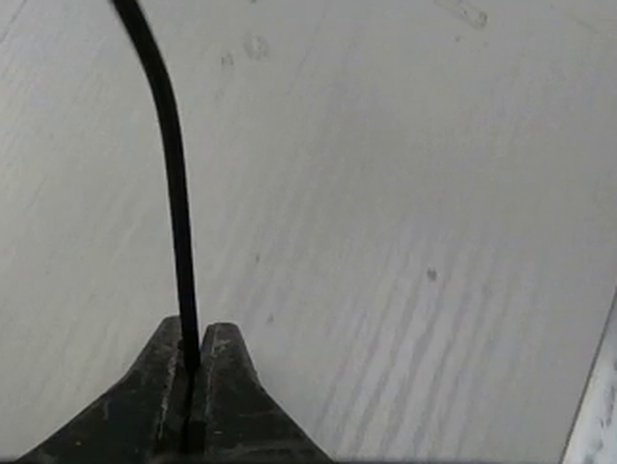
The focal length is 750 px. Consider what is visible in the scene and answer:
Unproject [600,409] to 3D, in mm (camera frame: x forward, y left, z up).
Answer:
(176, -66, -40)

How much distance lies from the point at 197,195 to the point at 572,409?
0.096 m

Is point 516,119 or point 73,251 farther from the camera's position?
point 516,119

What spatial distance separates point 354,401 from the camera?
0.536 ft

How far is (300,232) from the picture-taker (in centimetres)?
17.1

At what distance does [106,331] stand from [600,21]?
14.3 centimetres

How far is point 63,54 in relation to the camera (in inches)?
6.86

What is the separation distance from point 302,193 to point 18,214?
0.065m

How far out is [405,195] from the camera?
17.7cm

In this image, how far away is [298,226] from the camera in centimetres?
17.1

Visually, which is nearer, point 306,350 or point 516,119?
point 306,350

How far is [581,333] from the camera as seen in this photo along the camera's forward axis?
175mm

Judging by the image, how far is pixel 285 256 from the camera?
16.9 centimetres

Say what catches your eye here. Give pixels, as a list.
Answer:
- thin black cord (174, 172)

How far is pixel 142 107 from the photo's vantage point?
17.3cm

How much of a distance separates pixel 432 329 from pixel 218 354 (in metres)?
0.065

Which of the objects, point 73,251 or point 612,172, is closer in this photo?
point 73,251

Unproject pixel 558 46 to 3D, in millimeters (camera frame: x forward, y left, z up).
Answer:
(193, -61, 45)
